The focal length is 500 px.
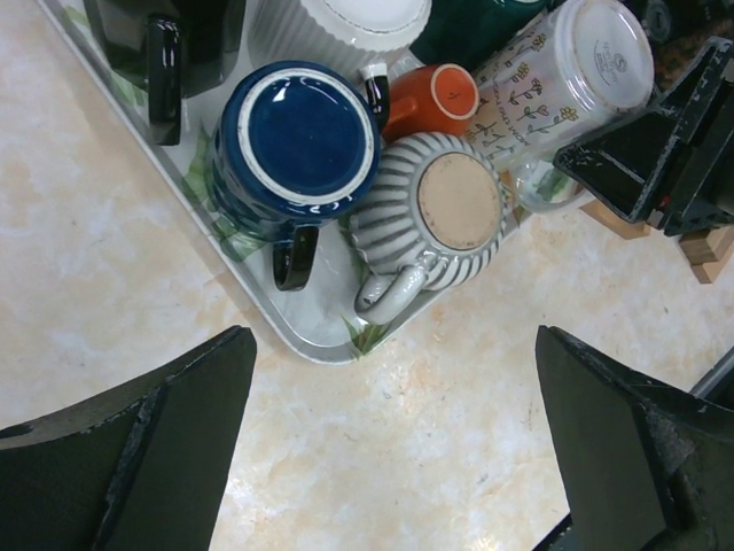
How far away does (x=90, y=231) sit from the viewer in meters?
0.294

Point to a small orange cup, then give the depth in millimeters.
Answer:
(432, 96), 317 millimeters

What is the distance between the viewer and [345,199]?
0.259 meters

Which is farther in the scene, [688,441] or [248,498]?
[248,498]

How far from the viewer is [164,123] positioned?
10.28 inches

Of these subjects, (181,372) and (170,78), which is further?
(170,78)

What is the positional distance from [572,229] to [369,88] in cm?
24.9

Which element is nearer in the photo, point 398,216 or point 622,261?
point 398,216

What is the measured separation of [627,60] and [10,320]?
0.397 metres

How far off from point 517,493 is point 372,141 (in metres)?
0.301

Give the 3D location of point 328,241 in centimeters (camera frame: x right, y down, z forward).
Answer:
(-2.6, -2.3, 34.3)

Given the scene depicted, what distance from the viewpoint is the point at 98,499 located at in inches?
2.91

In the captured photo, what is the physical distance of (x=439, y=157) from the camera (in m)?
0.289

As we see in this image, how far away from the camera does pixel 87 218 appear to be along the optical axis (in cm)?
29.4

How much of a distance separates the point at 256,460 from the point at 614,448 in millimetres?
266

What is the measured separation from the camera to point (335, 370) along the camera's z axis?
13.49 inches

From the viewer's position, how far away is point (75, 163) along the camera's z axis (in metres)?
0.294

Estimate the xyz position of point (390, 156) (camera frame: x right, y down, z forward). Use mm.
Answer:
(14, -71, 297)
